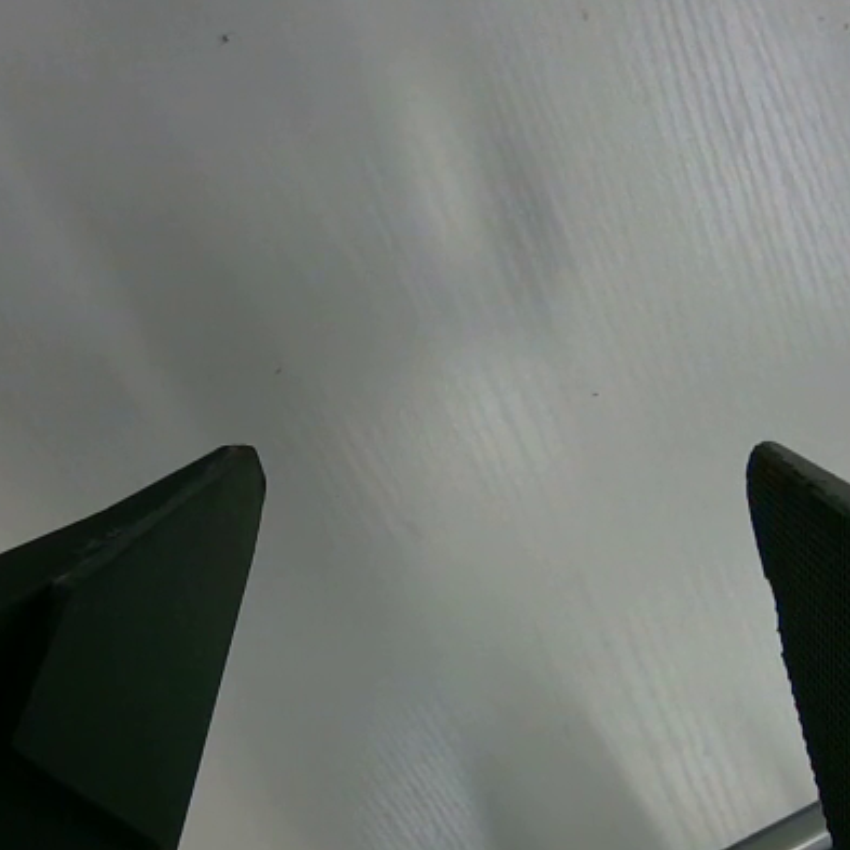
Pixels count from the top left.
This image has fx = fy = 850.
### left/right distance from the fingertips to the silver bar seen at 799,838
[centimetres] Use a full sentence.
To be in line with the silver bar seen at 799,838, the fingertips should slide 10.8 cm to the right.

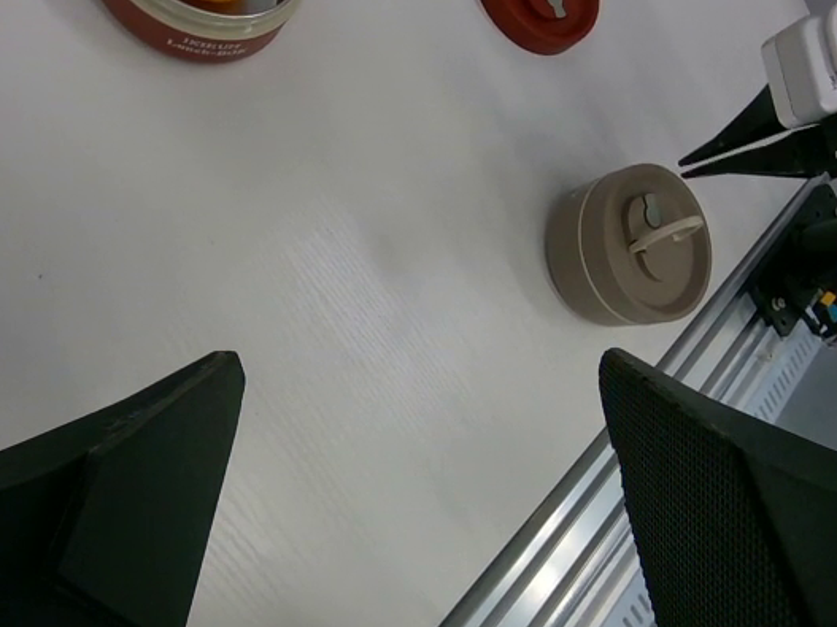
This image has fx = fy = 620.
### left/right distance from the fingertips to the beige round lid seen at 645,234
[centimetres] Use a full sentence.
To be in line with the beige round lid seen at 645,234, the fingertips should slide 16.3 cm to the right.

